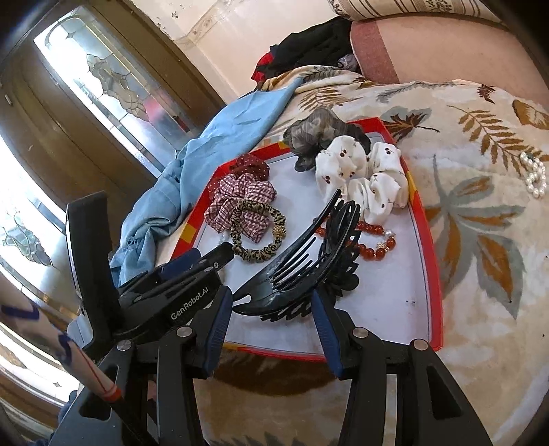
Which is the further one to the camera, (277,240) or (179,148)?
(179,148)

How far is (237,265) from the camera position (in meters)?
0.214

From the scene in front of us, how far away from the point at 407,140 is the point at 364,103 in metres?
0.168

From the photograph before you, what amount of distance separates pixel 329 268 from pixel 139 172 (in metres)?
1.032

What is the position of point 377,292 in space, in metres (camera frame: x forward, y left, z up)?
(0.133, -0.076, -0.040)

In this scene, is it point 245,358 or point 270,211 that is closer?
point 245,358

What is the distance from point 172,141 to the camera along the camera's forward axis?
0.932 meters

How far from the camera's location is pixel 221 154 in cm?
42.5

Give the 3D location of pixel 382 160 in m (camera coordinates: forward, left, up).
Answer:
(0.153, -0.095, 0.065)

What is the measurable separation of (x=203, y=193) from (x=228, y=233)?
0.347ft

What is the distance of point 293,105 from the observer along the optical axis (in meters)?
0.444

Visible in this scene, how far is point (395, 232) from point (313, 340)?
4.16 inches

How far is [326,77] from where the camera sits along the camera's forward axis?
1.449 ft

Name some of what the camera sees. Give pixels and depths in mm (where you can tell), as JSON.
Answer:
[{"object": "red bead bracelet", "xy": [371, 240]}, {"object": "white scrunchie", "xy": [364, 178], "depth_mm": 154}, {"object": "pearl bracelet", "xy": [535, 175]}, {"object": "red-rimmed white tray", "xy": [434, 274], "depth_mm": 96}]

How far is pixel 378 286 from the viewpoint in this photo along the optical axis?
134mm

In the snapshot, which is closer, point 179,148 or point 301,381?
point 301,381

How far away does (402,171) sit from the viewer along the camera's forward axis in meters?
0.144

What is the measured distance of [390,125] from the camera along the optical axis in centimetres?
23.6
